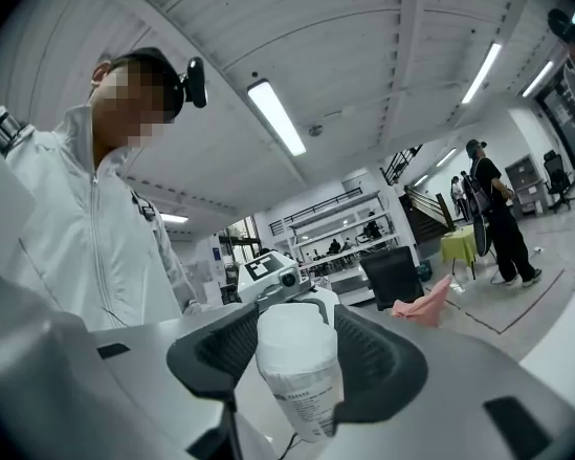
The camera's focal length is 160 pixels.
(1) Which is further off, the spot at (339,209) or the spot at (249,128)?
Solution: the spot at (339,209)
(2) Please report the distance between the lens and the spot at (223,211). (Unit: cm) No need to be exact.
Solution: 412cm
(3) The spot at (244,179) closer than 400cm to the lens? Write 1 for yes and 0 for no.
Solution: 1
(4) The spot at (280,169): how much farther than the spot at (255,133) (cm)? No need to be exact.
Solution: 114cm
